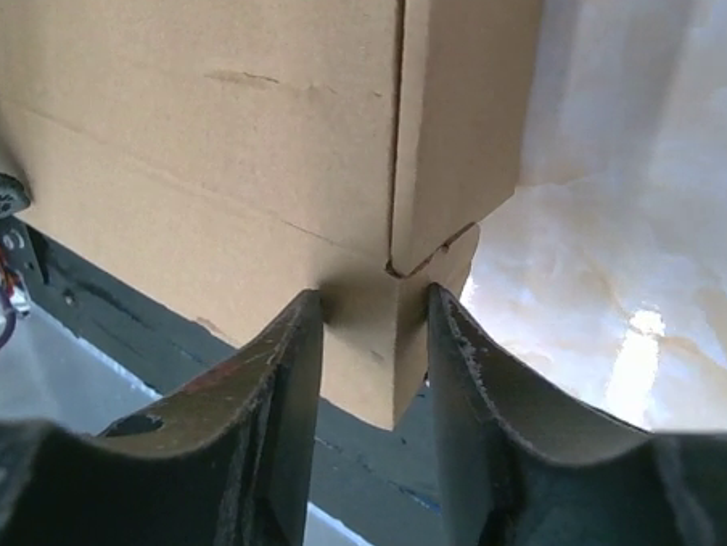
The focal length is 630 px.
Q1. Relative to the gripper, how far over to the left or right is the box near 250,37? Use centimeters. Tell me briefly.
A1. For the box near 250,37: 2.4 centimetres left.

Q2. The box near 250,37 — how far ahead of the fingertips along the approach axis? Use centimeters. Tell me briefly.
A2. It's 2.6 centimetres.

